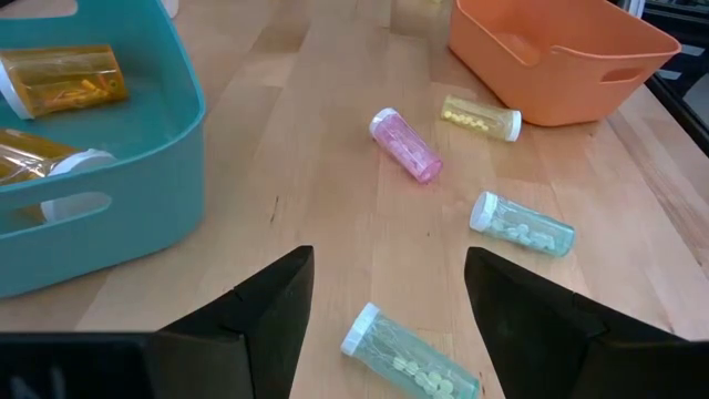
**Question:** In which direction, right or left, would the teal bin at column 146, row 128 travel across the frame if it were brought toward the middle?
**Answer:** right

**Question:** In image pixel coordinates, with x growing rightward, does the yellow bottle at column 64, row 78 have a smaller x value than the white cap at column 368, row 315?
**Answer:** yes

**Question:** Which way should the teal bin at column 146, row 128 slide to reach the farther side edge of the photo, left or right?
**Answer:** right

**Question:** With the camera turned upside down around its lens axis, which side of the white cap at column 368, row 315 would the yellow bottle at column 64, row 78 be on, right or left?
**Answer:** right

